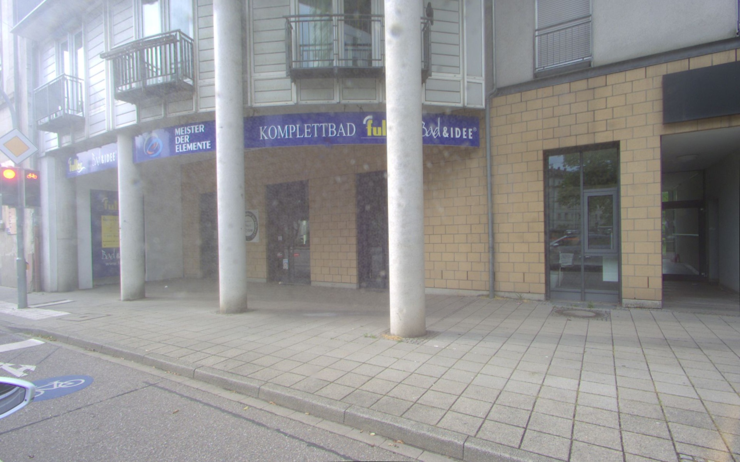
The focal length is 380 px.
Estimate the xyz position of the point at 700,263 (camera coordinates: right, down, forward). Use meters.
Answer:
(10.22, 0.77, 11.73)

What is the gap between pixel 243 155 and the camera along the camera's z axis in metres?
7.28

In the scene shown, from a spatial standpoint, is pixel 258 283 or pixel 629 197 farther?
pixel 258 283

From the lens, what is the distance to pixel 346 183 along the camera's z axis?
33.5 feet

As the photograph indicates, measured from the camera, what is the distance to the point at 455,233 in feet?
28.3

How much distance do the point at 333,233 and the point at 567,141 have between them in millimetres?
6021

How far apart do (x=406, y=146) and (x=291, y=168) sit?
6.83m

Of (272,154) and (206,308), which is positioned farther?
(272,154)

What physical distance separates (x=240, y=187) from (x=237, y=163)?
0.43 metres

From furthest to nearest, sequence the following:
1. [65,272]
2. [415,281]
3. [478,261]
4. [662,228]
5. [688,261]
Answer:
[688,261] > [65,272] > [478,261] > [662,228] > [415,281]

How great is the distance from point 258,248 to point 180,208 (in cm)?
432

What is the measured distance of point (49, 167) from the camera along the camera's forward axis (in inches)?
429

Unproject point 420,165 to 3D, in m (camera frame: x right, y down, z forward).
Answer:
(0.69, -0.95, 5.18)

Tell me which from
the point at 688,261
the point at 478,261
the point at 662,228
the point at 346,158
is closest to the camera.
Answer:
the point at 662,228

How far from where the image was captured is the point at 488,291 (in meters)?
8.23

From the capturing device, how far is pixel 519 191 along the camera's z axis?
789cm

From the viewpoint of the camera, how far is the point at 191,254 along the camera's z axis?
45.7 ft

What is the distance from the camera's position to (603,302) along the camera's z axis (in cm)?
745

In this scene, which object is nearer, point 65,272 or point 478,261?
point 478,261

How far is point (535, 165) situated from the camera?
7.71 meters

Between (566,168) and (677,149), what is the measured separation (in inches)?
92.0

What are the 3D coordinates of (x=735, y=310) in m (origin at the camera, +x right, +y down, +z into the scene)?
(6.29, 1.21, 6.52)

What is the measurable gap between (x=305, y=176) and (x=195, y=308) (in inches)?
190
